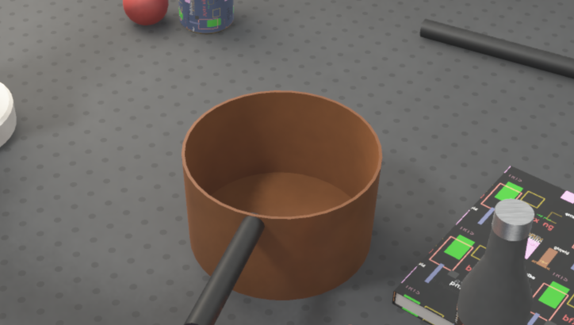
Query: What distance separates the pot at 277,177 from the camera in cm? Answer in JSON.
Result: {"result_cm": 117.9}
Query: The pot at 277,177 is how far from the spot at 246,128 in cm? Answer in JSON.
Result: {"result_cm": 7.6}
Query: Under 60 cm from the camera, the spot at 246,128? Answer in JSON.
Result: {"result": false}
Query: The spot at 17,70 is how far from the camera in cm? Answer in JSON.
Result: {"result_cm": 133.4}
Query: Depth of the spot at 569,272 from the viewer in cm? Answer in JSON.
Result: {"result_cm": 105.5}
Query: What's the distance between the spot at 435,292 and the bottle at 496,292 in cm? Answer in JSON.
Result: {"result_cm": 19.4}
